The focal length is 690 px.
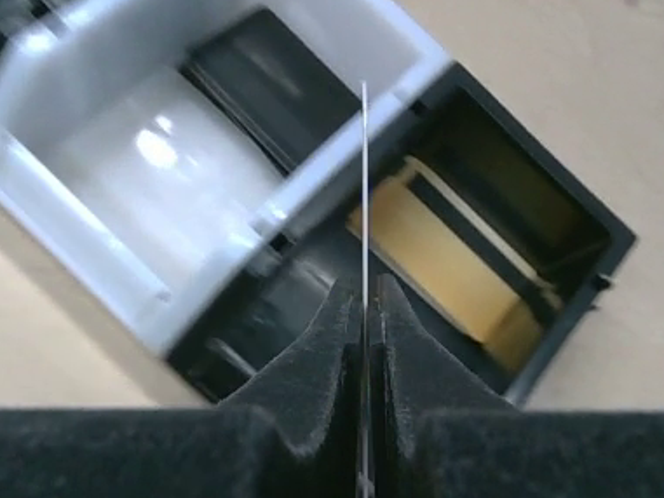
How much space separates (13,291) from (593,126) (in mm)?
340

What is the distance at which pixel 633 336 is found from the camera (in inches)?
15.15

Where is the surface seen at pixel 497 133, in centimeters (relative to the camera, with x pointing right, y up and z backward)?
(7.9, 5.5, -31.9)

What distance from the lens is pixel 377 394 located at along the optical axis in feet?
0.284

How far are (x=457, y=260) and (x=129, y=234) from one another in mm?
166

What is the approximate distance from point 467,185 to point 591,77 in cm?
14.2

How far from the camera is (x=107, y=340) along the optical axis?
32.0 cm

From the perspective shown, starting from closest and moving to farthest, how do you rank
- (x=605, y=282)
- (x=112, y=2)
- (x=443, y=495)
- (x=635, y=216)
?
(x=443, y=495) < (x=112, y=2) < (x=605, y=282) < (x=635, y=216)

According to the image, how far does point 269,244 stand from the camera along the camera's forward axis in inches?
10.62

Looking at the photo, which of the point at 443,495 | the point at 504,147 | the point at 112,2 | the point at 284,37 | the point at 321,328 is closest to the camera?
the point at 443,495

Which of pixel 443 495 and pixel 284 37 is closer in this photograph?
pixel 443 495

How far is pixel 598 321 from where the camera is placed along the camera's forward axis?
1.254ft

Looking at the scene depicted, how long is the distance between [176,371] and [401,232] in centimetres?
13.5

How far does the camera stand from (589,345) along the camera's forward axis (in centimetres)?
37.7

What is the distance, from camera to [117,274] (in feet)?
0.961

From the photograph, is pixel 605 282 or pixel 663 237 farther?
pixel 663 237

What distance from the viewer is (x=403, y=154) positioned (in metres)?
0.316

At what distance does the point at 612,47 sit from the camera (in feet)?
1.457

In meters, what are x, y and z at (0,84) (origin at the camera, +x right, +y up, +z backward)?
(-0.130, 0.065, -0.271)

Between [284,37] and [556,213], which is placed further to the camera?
[284,37]

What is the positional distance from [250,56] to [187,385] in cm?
17.0

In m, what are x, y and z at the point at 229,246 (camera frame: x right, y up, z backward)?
(-0.039, 0.001, -0.268)

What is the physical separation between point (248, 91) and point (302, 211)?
4.27 inches
